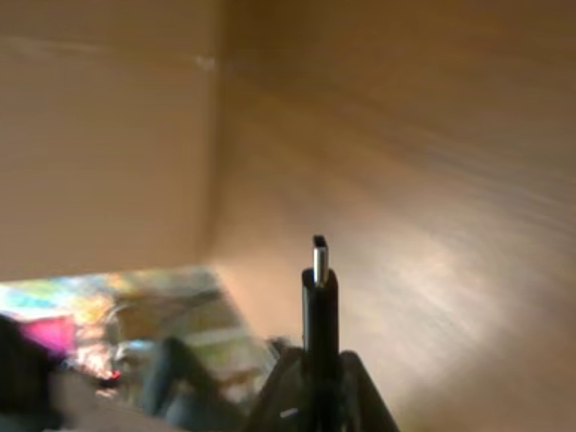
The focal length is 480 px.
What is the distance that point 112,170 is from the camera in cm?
84.5

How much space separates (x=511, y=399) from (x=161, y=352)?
172.7 centimetres

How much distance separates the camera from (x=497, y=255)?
0.332 meters

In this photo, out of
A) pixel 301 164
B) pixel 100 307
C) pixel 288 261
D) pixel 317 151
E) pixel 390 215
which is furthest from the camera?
pixel 100 307

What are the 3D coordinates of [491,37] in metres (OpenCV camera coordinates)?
(0.144, -0.125, 0.324)

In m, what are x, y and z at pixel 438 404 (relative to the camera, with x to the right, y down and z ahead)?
(0.126, 0.157, 0.399)

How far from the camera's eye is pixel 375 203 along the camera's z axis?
1.509 ft

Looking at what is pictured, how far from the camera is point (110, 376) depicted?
219.8cm

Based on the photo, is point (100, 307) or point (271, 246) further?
point (100, 307)

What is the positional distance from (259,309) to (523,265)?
48.9 cm

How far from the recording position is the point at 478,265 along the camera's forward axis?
349mm

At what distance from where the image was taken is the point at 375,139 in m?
0.454

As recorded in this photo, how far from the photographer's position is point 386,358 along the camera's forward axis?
0.460 meters

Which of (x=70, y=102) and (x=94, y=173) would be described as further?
(x=94, y=173)

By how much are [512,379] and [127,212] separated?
72.1 centimetres

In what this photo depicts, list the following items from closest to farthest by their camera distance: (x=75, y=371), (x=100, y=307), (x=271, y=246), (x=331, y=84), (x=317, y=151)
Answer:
(x=75, y=371) < (x=331, y=84) < (x=317, y=151) < (x=271, y=246) < (x=100, y=307)

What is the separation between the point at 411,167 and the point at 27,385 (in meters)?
0.315

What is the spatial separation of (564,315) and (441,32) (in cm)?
22.7

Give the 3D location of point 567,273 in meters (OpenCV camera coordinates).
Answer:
(0.173, 0.035, 0.284)

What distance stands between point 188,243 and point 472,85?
71.9cm

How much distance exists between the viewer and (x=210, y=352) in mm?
2498

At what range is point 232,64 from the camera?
78.6 centimetres

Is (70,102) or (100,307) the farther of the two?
(100,307)
